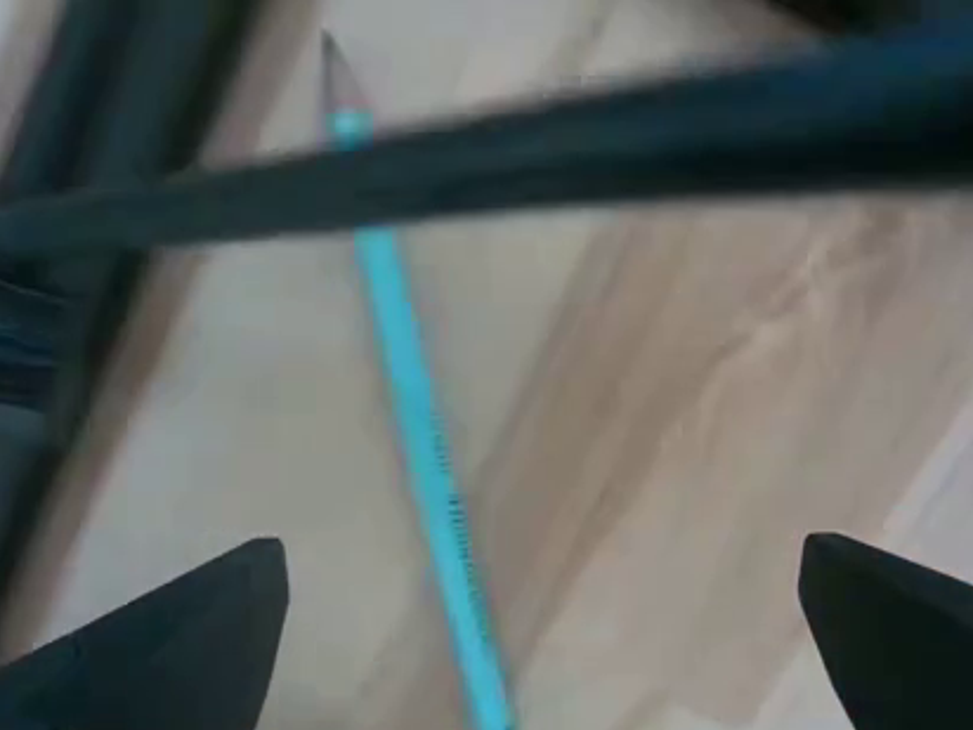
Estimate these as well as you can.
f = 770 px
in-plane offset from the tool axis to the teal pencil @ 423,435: 1.9 cm to the left, 0.6 cm up
